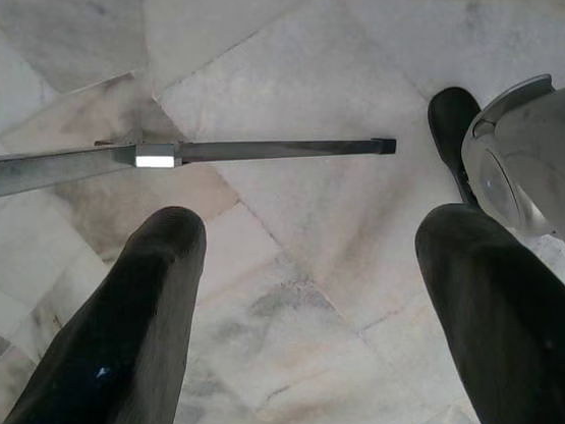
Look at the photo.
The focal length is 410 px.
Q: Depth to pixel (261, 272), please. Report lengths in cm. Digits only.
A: 68.8
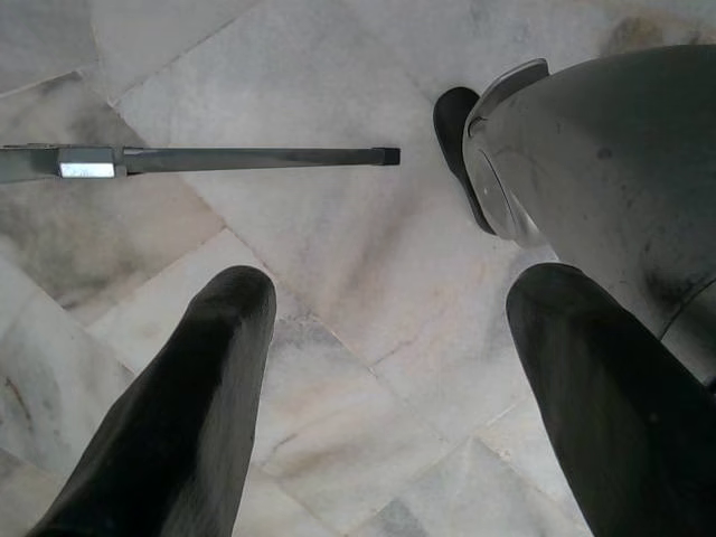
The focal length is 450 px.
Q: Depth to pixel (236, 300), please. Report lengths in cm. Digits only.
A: 8.4
